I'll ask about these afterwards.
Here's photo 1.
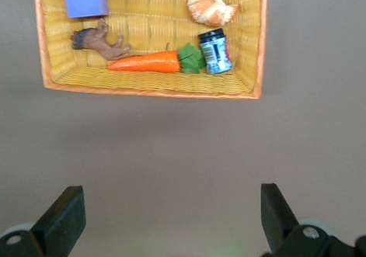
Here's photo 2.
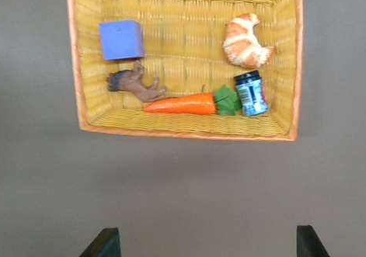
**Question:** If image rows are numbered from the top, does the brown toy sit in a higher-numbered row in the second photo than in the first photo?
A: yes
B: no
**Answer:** A

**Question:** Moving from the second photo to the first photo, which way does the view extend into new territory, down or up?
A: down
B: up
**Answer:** A

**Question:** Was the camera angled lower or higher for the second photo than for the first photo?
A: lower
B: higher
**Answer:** B

